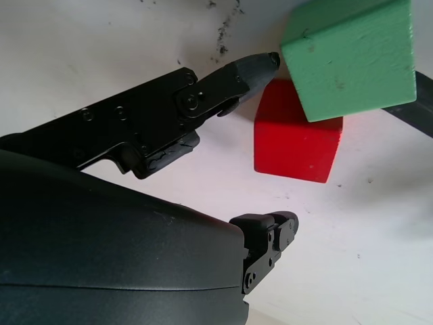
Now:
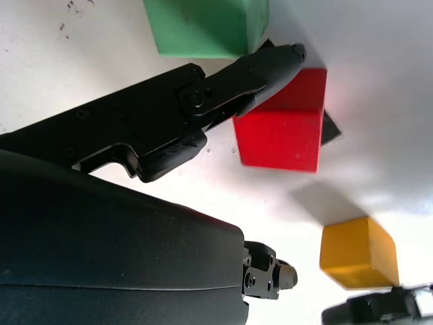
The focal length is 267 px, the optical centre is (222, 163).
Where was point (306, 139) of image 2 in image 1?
moved
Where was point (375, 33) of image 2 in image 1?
out of view
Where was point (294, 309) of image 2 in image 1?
out of view
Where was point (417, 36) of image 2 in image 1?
out of view
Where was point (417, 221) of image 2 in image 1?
out of view
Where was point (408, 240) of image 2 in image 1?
out of view
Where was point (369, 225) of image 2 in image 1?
out of view
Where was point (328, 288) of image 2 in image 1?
out of view
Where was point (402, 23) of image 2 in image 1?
out of view
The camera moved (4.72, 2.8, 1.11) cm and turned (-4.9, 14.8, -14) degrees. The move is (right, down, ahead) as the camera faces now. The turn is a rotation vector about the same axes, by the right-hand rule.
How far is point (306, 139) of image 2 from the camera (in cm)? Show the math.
In image 1: it moved, so can't triangulate
Depth ~ 14.3 cm
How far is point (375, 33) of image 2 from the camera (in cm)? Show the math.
In image 1: out of view, so can't triangulate
Depth ~ 14.4 cm
